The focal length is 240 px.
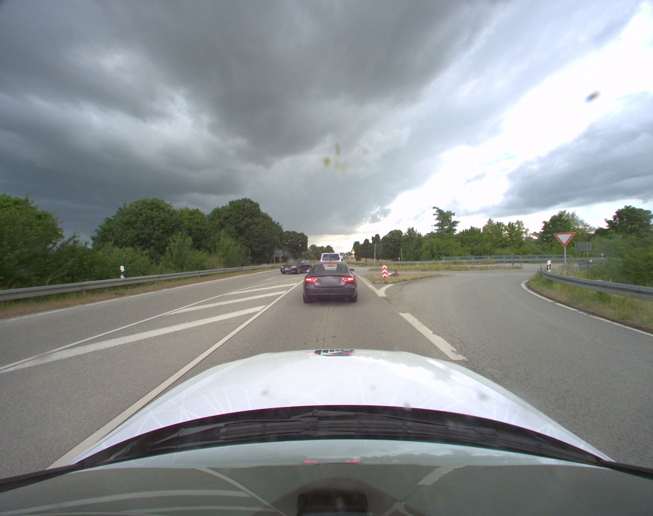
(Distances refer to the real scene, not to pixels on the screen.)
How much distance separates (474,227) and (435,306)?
206ft

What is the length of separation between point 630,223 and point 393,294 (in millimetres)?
52337

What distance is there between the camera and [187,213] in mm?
43078

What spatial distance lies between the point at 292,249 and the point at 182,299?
64.2 m

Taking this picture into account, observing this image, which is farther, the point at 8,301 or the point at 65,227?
the point at 65,227

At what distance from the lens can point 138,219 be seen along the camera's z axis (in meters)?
30.3

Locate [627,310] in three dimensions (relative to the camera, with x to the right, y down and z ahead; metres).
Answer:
(7.11, 1.26, 5.85)

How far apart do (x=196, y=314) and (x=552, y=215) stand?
58356 millimetres

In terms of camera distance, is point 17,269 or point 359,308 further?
point 17,269

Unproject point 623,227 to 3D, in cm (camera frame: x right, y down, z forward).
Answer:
(4540, -451, 3798)

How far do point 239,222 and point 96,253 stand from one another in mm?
29033

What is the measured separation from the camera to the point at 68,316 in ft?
22.5

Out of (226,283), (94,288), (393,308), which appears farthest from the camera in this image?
(226,283)

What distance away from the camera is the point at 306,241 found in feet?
249

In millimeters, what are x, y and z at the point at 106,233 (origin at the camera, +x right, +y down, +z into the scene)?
(-26281, -2670, 28635)

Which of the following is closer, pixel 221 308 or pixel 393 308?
pixel 393 308

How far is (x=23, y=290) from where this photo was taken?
7.63m

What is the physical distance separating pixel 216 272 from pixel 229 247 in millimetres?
8482

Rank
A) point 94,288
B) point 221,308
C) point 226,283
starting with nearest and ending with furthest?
point 221,308 < point 94,288 < point 226,283

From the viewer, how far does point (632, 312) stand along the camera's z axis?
5.74 meters

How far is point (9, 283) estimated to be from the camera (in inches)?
336

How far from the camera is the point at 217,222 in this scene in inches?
1662

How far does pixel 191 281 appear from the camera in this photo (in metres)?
15.7
